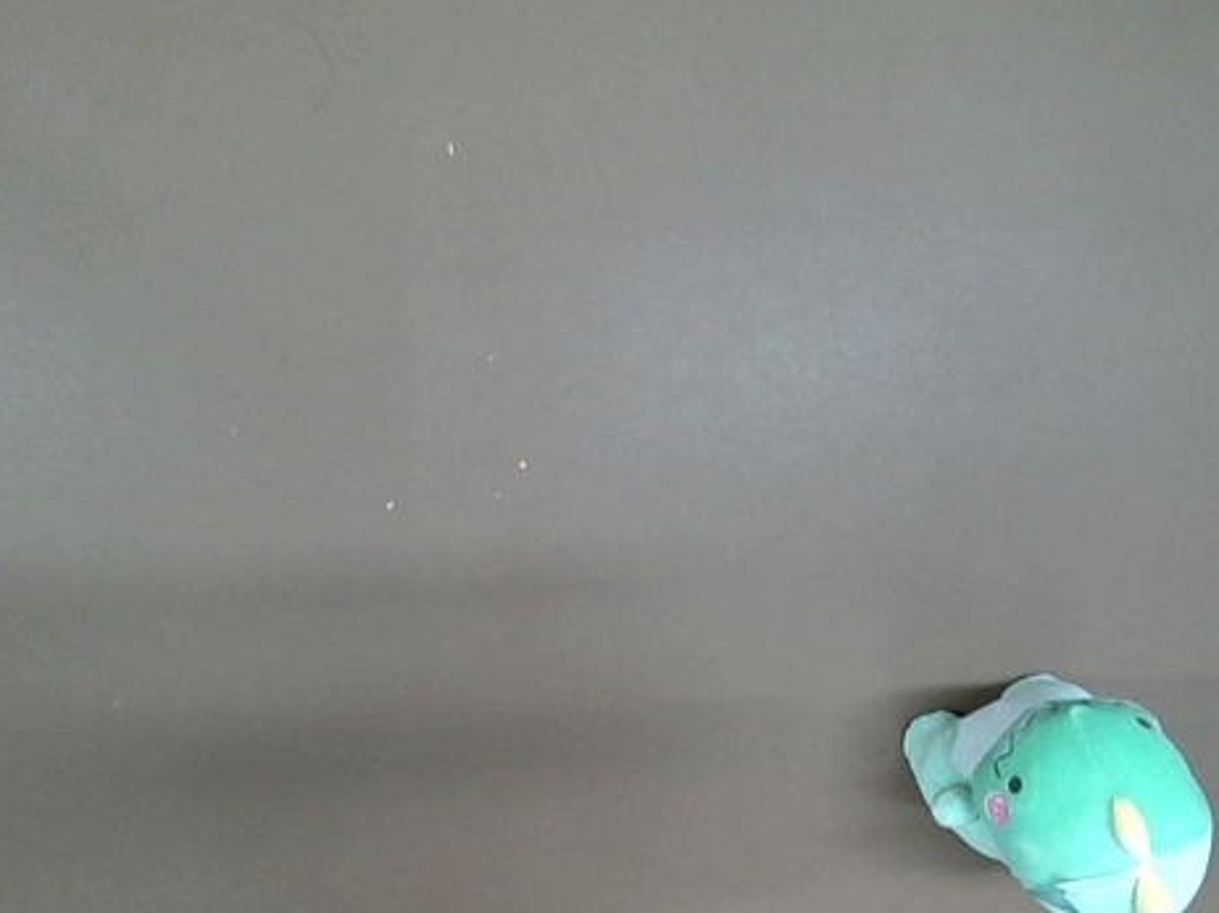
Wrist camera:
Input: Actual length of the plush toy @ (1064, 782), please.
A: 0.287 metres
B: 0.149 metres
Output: B
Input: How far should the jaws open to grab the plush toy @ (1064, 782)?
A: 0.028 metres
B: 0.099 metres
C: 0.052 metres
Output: B
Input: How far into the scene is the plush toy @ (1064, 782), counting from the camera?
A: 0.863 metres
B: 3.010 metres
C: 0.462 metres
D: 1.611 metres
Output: C
